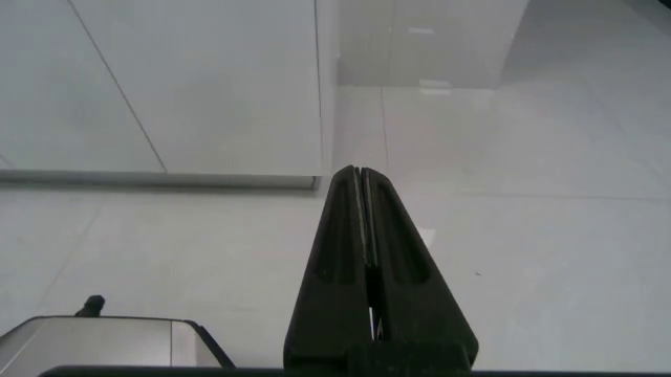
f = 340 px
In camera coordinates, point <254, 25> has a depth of 21 in.
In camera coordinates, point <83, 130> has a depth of 27 in.
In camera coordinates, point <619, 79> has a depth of 47 in.
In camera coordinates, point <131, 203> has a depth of 33 in.
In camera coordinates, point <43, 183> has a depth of 35 in.
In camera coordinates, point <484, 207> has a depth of 33 in.
